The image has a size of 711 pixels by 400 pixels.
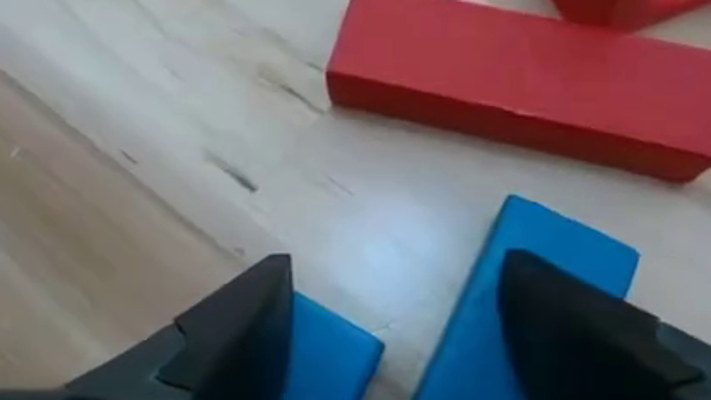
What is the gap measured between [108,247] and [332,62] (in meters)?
0.070

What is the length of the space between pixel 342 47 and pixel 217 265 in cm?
6.0

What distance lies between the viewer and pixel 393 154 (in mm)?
139

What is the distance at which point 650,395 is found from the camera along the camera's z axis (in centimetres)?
6.5

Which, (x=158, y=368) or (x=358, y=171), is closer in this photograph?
(x=158, y=368)

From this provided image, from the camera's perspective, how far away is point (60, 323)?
0.423 feet

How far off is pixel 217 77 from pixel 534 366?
105 millimetres

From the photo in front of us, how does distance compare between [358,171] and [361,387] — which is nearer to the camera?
[361,387]

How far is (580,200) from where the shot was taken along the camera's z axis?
0.438 ft

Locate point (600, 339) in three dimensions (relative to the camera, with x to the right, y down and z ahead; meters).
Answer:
(0.032, 0.018, 0.074)

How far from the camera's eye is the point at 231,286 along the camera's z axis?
0.294 feet

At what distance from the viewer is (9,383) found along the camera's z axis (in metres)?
0.125

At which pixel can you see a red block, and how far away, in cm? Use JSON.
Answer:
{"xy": [527, 58], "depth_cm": 13.0}

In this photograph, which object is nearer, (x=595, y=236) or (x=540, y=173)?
(x=595, y=236)

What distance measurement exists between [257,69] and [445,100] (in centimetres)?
5.2

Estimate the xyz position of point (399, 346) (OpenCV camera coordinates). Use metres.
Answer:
(0.010, 0.032, 0.125)

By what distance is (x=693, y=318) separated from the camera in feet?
0.407

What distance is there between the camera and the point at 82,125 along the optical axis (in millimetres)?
145
